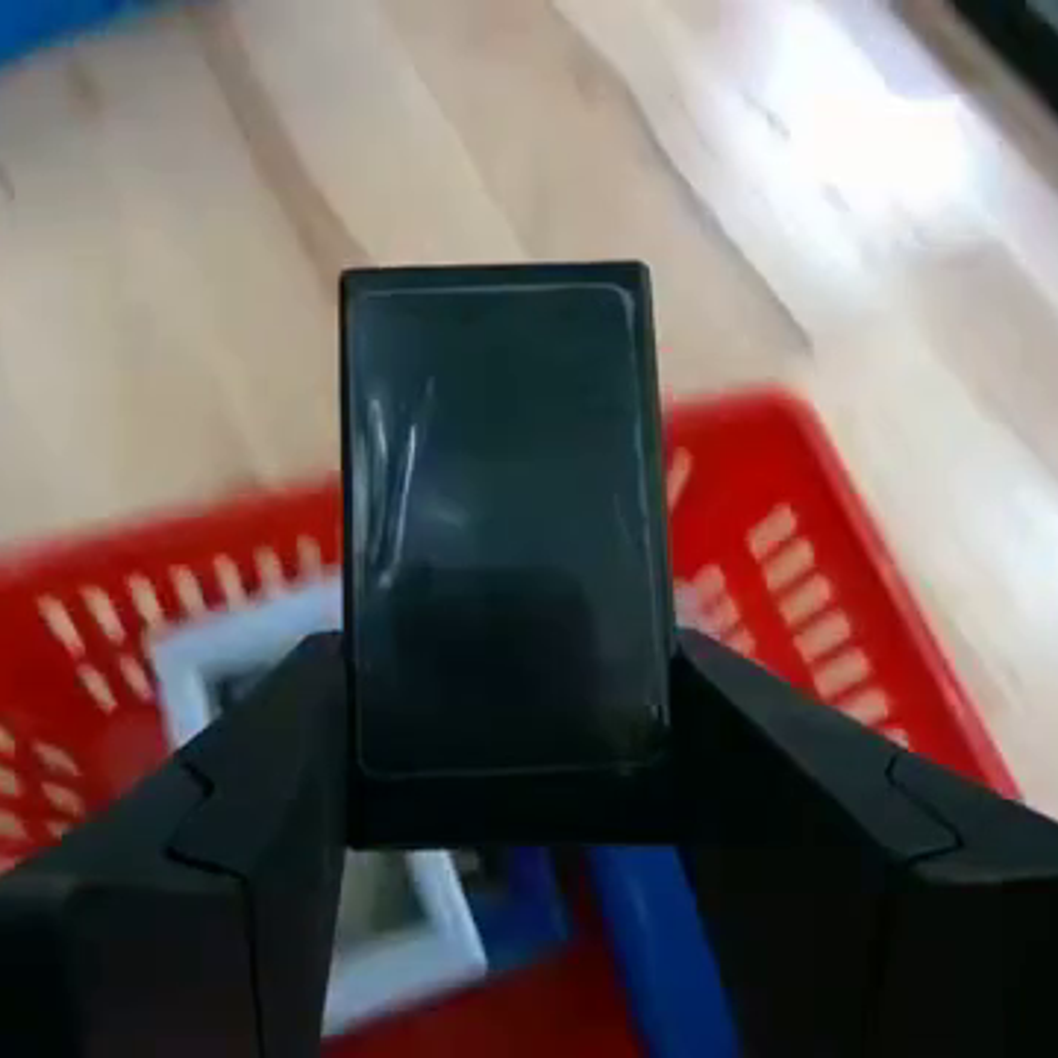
How much distance separates the camera from the black rectangular block at pixel <498, 442>? (in inches)
=> 3.8 in
What does the black rectangular block at pixel <498, 442> measure across? (in inches)
=> 1.3 in
Compute the depth of the red tray at pixel <57, 692> in camera coordinates. (in inches)
=> 6.5 in
Tell me how long the black rectangular block at pixel <498, 442> is, end to end. (in inches)
=> 2.1 in
need distance the red tray at pixel <57, 692> to the black rectangular block at pixel <498, 442>
(in inches)
=> 4.2 in
